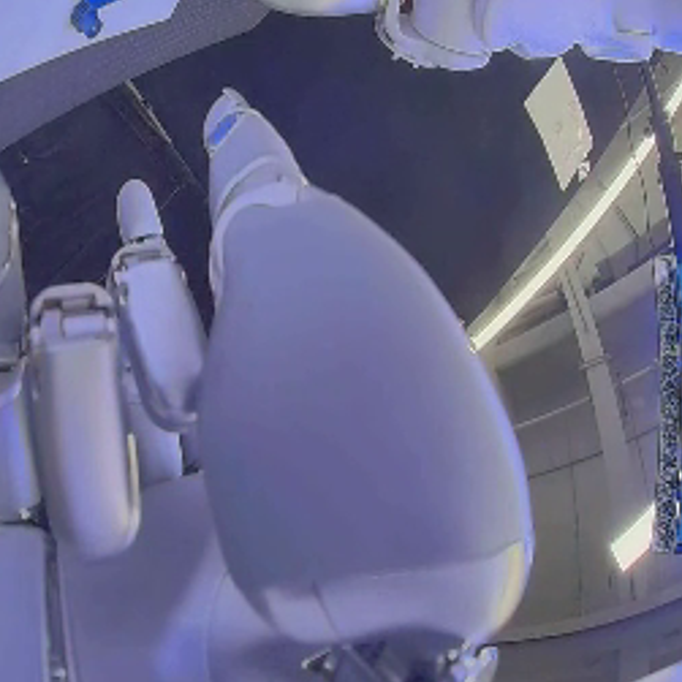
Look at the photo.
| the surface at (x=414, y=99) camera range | 39.9 in. |
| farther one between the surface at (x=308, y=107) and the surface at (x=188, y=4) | The surface at (x=308, y=107). |
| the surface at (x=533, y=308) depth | 96.9 in. |
